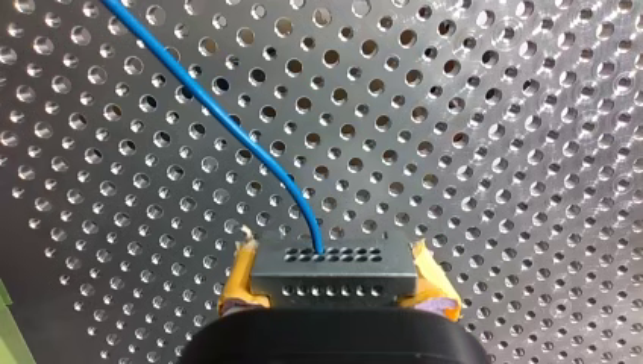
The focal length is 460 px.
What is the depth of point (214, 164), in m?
0.261
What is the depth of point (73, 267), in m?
0.282
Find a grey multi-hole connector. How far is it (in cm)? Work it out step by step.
Pixel: (358, 276)
Opposite edges: (252, 272), (414, 269)
Apparent span = √((414 - 252)² + (272 - 269)²) = 162 px
True span ≈ 4.0 cm
Depth = focal length · true span / apparent span = 460 · 4.0 / 162 = 11.4 cm
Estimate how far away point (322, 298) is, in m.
0.114
